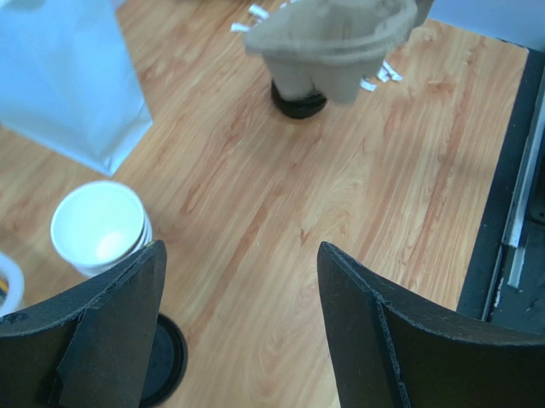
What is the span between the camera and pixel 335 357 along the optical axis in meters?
0.123

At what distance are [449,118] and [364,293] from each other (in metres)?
0.583

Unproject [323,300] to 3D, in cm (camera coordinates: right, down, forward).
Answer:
(1.9, 3.6, 14.0)

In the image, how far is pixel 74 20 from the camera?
0.349 metres

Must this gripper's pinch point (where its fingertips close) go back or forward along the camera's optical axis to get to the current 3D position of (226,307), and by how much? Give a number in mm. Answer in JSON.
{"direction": "forward", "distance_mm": 293}

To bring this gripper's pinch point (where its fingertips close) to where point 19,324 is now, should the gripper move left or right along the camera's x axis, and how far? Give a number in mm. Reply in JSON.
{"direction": "left", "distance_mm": 35}

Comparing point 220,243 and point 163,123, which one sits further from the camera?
point 163,123

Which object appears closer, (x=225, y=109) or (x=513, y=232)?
(x=513, y=232)

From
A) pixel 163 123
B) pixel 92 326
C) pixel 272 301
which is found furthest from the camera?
pixel 163 123

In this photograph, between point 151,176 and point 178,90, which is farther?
point 178,90

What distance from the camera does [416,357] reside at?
0.222 ft

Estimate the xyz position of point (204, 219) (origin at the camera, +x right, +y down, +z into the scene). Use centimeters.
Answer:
(-9.3, 2.1, 49.2)

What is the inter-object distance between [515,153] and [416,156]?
0.153 meters

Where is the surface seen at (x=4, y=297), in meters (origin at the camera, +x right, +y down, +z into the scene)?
(-0.282, 0.099, 0.362)

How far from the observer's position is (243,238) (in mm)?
484

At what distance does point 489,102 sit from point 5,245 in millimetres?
750

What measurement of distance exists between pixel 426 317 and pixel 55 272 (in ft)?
1.579

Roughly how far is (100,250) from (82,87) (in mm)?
189

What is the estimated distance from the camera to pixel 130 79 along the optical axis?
1.514 ft

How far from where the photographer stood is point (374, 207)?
0.518 metres

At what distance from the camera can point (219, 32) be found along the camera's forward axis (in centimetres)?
66.0

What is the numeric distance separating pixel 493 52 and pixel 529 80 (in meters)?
0.076

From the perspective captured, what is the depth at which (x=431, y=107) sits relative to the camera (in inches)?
23.88

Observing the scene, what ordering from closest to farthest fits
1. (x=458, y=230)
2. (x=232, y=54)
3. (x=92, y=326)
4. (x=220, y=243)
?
(x=92, y=326) < (x=220, y=243) < (x=458, y=230) < (x=232, y=54)

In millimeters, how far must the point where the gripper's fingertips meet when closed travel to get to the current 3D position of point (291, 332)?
317

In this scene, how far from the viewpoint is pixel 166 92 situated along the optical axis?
1.932ft

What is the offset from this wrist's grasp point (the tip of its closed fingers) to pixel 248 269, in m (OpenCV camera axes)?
(-0.018, 0.063, 0.317)
